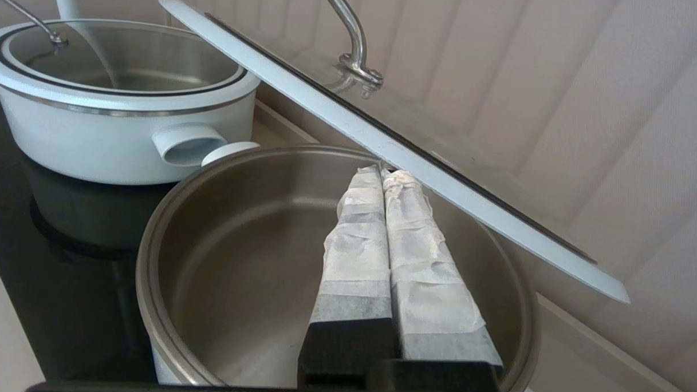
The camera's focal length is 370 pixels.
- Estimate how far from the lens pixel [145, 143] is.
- approx. 44.1 cm
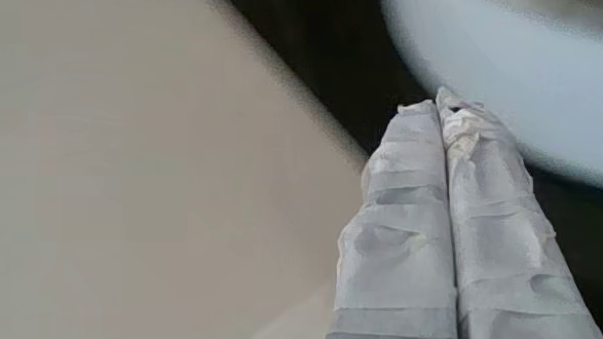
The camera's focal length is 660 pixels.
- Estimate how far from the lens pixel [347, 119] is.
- approx. 34.4 cm
